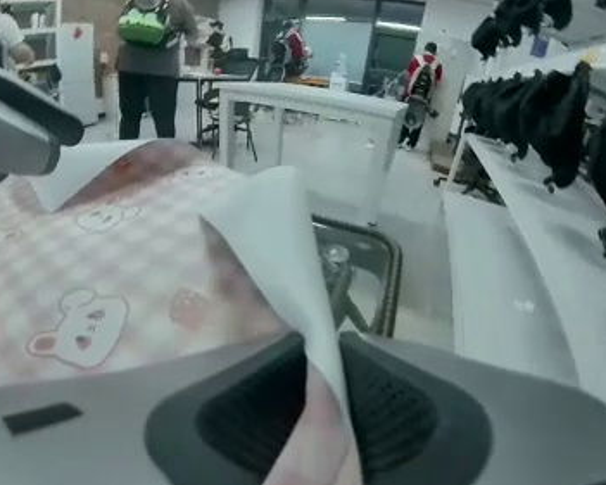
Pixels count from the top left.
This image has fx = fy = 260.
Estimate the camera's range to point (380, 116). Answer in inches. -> 32 in
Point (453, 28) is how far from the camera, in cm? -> 273 cm
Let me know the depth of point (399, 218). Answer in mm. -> 1712 mm
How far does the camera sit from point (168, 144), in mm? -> 417 mm
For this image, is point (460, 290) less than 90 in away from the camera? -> yep
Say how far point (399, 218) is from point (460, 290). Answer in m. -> 0.87 m
